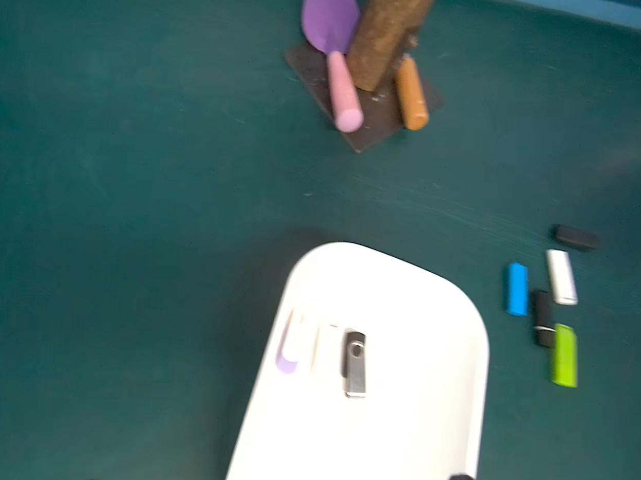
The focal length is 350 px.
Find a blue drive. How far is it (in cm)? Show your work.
Location: (516, 272)
Endpoints: (517, 263), (517, 315)
Span in pixels = 315 - 263 = 52 px
Actual span ≈ 5.0 cm
Distance = focal length × actual span / span in pixels = 350 × 5.0 / 52 = 33.7 cm
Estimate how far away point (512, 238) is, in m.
0.369
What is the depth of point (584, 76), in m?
0.447
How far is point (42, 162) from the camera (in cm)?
31.0
